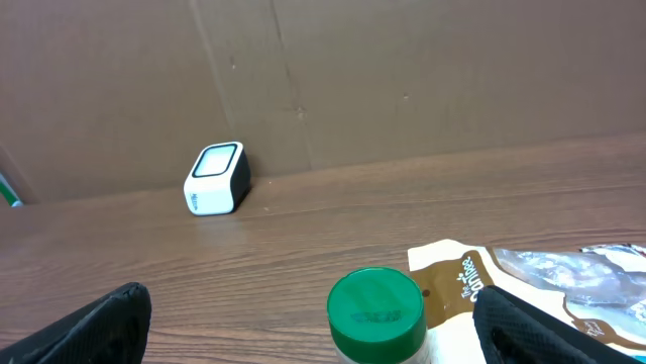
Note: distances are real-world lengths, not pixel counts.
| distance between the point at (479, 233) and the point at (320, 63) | 36.9 centimetres. |
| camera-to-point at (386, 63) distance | 54.3 centimetres. |
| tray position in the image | Not in view. |
